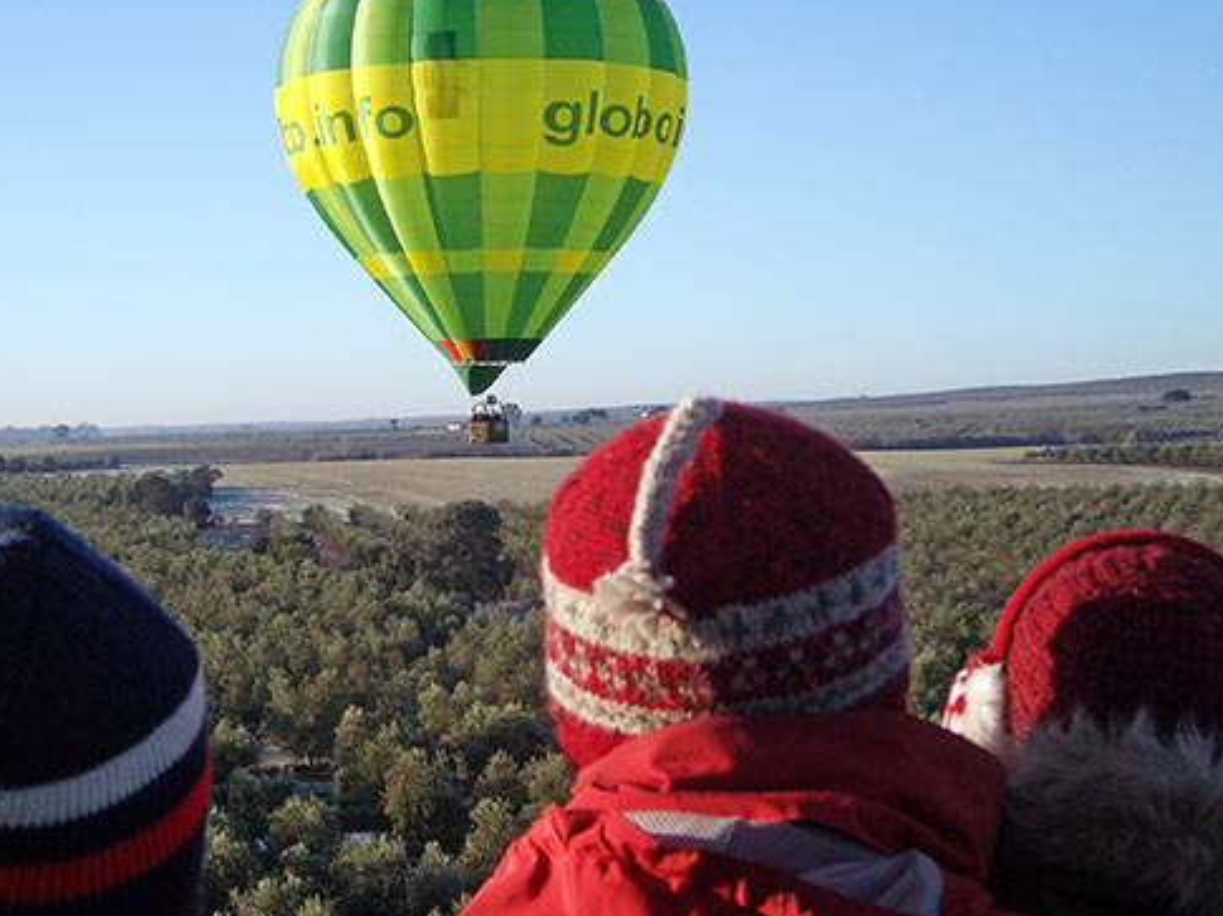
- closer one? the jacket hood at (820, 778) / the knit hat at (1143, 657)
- The jacket hood
